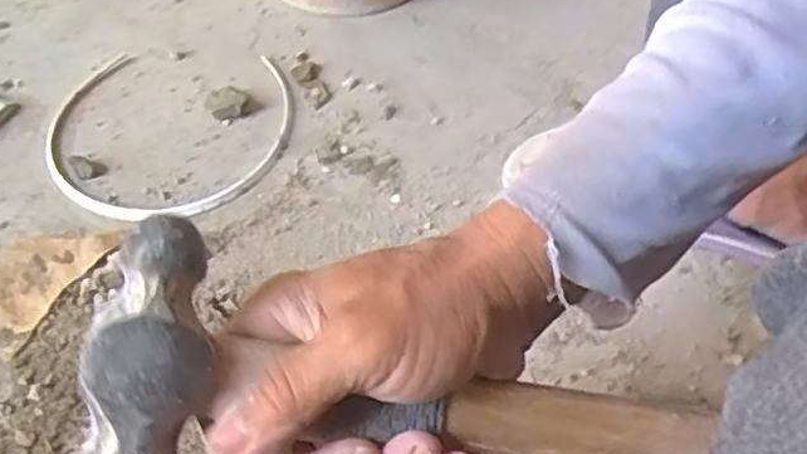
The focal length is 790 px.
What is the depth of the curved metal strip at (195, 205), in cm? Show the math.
Endpoints: (44, 140), (289, 140)
Actual size ≈ 19.4 cm
Size in the image = 289 - 44 = 245 px
Depth = focal length · actual size / size in the image = 790 · 19.4 / 245 = 62.6 cm
